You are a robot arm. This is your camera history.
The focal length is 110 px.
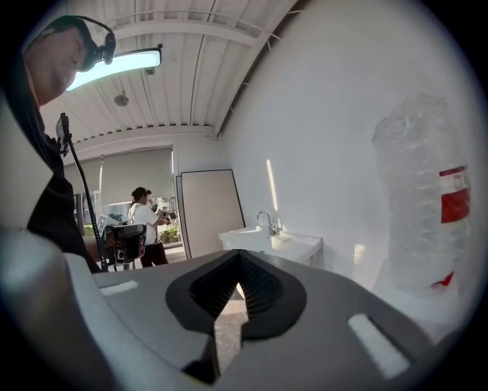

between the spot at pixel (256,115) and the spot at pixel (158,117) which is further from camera The spot at pixel (158,117)
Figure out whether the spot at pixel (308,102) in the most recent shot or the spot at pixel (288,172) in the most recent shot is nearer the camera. The spot at pixel (308,102) in the most recent shot
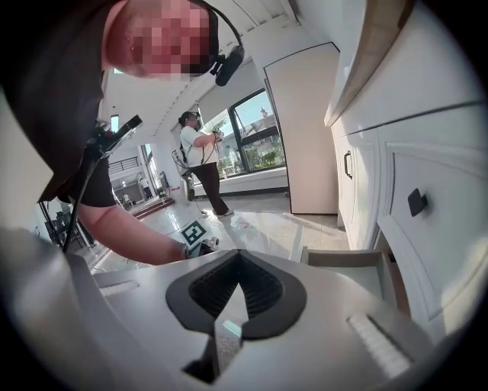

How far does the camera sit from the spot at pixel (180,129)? 326.0 centimetres
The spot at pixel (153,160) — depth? 463.2 centimetres
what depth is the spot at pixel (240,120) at 215.7 centimetres
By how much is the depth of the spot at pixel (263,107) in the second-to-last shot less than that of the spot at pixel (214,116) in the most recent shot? 126.0 centimetres
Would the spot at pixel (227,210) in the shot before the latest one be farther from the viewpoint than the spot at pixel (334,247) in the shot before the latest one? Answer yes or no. Yes
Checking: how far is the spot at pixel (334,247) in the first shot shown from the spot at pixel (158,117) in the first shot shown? 305.8 centimetres
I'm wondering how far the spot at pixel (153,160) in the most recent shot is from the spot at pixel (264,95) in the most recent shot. 546.6 centimetres
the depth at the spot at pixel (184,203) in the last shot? 344.2 centimetres
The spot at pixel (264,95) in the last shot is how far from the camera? 170.2 centimetres
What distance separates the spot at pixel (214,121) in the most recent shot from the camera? 244.1 centimetres
